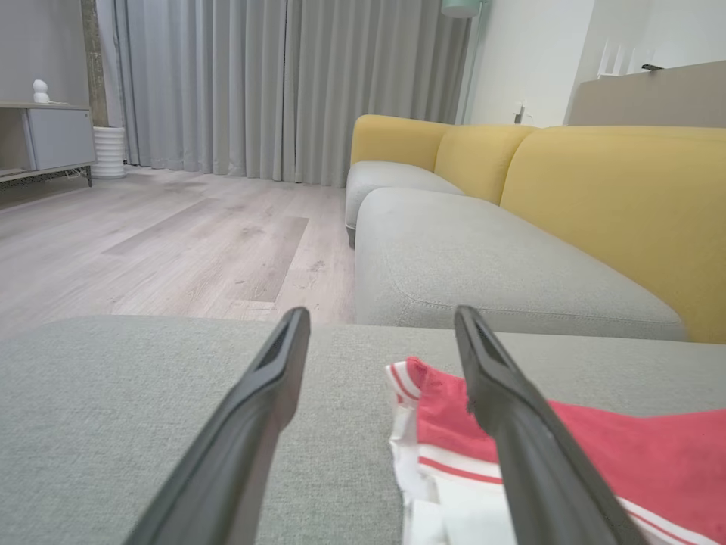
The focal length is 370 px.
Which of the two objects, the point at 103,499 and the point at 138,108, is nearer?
the point at 103,499

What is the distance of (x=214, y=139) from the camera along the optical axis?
11.198 ft

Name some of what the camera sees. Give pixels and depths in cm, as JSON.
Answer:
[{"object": "garment", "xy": [653, 455], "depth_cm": 21.2}]

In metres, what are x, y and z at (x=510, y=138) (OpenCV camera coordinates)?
(0.643, -0.587, 1.604)

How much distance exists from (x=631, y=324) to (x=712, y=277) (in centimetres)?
20.6

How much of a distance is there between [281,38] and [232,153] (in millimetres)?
1054

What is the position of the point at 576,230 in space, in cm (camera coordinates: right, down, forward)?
(61.8, -12.2, 104.1)

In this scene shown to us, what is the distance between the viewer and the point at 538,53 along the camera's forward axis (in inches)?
78.01

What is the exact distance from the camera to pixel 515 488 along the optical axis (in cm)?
6.7

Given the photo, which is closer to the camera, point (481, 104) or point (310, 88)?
point (481, 104)

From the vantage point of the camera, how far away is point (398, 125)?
2.657 meters

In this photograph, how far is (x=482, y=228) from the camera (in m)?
0.915

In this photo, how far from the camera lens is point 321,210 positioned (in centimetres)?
258.4

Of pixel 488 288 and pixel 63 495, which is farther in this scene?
pixel 488 288

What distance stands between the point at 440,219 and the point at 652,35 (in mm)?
1482

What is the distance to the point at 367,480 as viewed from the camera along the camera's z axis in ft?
0.677

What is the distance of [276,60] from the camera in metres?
3.230

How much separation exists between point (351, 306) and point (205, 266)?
61.2 centimetres
